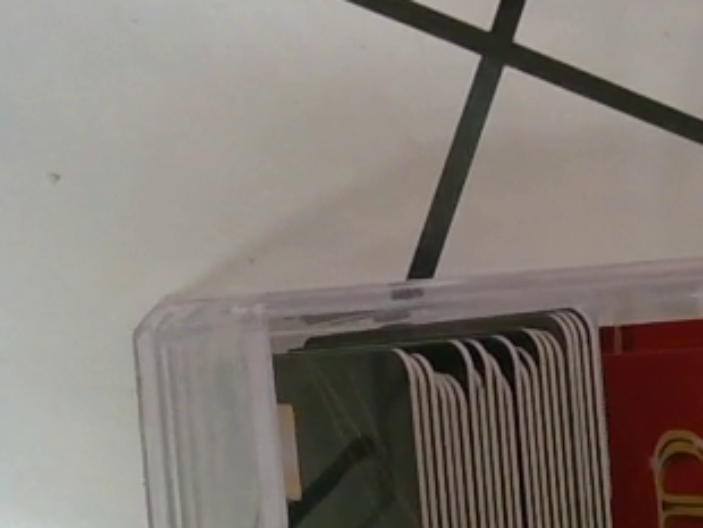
> Tell me how far into the scene the credit cards seen at (500,467) sits, measured from the camera. Round it. Tell me briefly.
Along the camera's viewing axis, the credit cards seen at (500,467) is 8 cm out.
> Under 7 cm from the camera, the spot at (125,273)? Answer yes or no.
No
> What depth does the camera see the spot at (227,227) at? Round it. Tell me briefly.
The spot at (227,227) is at a depth of 14 cm.
> From this vantage point, how far off is the spot at (432,30)? Round it. Tell me briefly.
Looking through the camera, the spot at (432,30) is about 14 cm away.
> Depth of the spot at (128,454) from the viewer? Round it. Tell me briefly.
From the lens, the spot at (128,454) is about 13 cm away.
